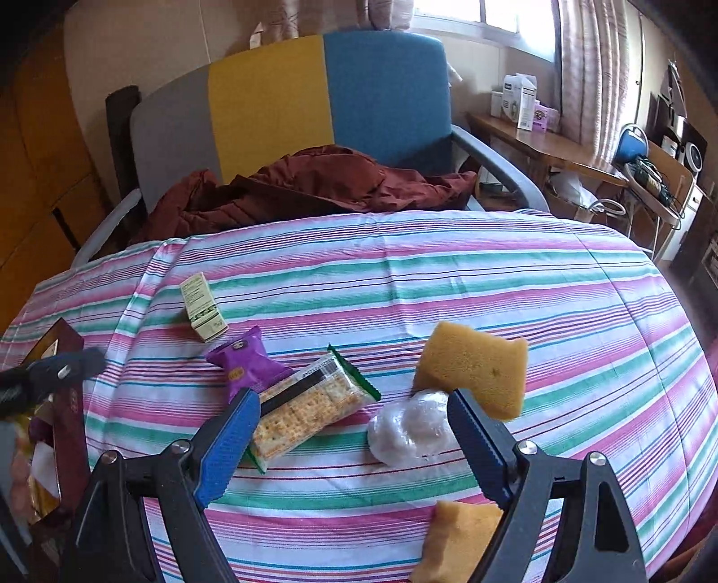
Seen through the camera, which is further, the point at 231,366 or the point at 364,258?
the point at 364,258

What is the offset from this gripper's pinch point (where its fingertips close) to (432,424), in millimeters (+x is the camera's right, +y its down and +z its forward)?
(49, 33, 29)

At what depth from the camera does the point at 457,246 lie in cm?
31.7

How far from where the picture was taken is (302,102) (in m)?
0.637

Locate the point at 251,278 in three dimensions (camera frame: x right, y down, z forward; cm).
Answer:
(-11.8, -4.0, 30.4)

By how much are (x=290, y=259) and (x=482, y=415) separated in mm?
281

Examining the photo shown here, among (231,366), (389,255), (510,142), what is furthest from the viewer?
(510,142)

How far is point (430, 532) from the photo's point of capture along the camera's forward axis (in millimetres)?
136

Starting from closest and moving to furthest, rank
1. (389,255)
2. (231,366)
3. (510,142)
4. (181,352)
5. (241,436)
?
(241,436)
(231,366)
(181,352)
(389,255)
(510,142)

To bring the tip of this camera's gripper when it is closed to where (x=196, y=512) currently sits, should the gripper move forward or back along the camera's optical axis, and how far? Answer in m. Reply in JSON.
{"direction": "back", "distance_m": 0.083}

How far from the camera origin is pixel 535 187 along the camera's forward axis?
0.459 meters

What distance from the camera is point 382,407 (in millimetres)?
187

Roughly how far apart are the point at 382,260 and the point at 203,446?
27.1 centimetres

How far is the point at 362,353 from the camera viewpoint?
0.779ft

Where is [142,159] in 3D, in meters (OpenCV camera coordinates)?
(-0.778, -0.571, 0.678)

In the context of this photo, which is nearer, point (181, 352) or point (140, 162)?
point (181, 352)

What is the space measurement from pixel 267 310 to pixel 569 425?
0.312 m

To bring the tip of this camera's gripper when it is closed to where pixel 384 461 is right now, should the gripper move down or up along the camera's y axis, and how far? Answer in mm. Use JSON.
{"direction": "down", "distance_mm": 66}

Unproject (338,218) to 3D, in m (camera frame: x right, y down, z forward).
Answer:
(-0.020, -0.134, 0.372)

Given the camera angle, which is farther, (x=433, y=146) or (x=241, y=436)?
(x=433, y=146)

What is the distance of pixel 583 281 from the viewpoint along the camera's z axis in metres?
0.270

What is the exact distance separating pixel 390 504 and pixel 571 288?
0.316m

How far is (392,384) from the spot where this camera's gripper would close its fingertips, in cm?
9.6

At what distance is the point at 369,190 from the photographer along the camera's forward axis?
0.458m

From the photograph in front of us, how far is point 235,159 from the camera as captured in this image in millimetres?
737

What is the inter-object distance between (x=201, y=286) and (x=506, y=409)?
0.966 feet

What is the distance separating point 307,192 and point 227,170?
53.3cm
